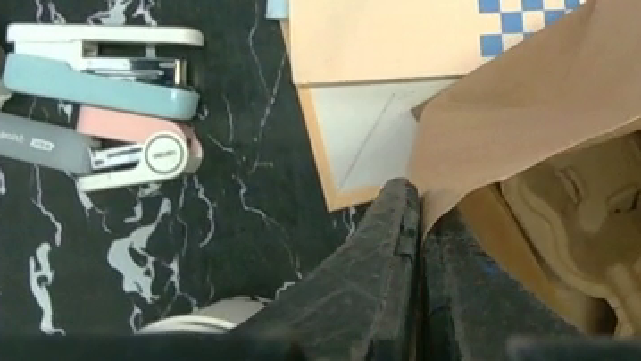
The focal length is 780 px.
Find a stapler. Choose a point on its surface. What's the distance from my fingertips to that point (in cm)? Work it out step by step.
Where the fingertips would meet: at (418, 199), depth ~ 14.9 cm
Stapler: at (90, 65), depth ~ 41.8 cm
Forward = object depth - fingertip depth = 41.8 - 14.9 = 26.9 cm
Right of the fingertips ~ -18.3 cm
Down from the fingertips ~ -4.1 cm
Distance = sqrt(forward**2 + right**2 + down**2) = sqrt(26.9**2 + (-18.3)**2 + (-4.1)**2) = 32.8 cm
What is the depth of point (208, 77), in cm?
44.2
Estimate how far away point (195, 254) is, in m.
0.439
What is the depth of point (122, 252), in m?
0.439
